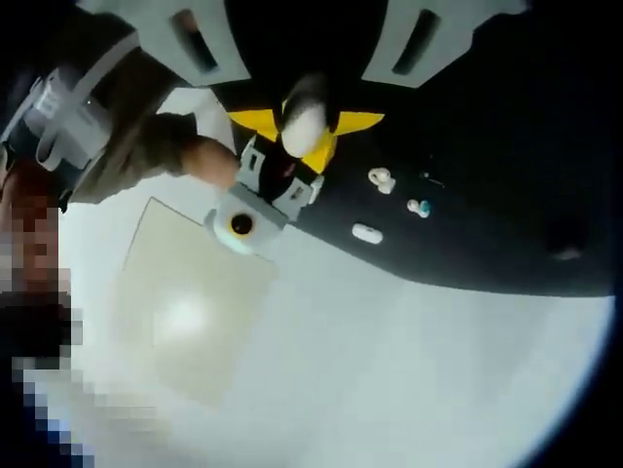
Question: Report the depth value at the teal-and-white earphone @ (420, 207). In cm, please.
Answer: The depth is 20.0 cm.

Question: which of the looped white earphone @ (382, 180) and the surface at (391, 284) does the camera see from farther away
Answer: The surface at (391, 284) sits farther back.

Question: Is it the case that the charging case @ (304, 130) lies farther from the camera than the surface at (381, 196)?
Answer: No

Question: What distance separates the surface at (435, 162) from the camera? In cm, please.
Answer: The camera is 13.6 cm from the surface at (435, 162).

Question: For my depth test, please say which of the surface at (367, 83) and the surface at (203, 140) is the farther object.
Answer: The surface at (203, 140) is more distant.

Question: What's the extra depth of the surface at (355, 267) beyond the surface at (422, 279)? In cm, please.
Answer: That's about 14.1 cm.

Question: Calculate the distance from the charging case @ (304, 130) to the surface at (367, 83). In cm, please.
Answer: Best guess: 5.3 cm.

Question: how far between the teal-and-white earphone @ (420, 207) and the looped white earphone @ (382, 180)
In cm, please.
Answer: approx 5.7 cm

